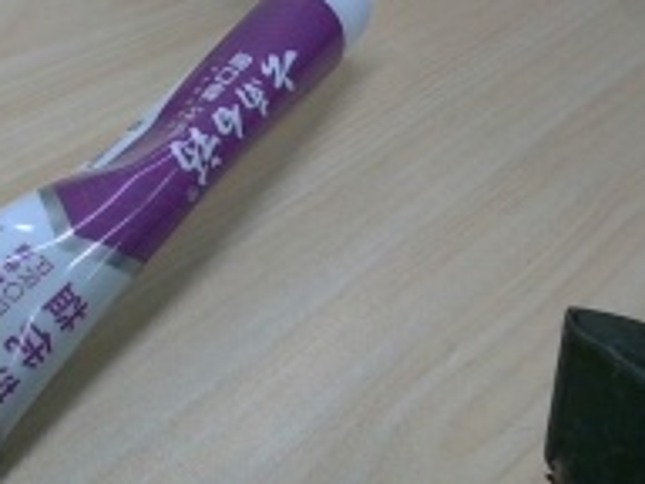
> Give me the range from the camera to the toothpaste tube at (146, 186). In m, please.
0.156
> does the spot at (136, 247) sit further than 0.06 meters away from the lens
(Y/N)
Y.
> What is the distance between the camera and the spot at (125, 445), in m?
0.141
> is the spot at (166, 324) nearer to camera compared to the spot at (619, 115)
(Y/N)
Y.
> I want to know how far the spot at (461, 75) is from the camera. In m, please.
0.252
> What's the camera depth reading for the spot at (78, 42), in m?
0.230
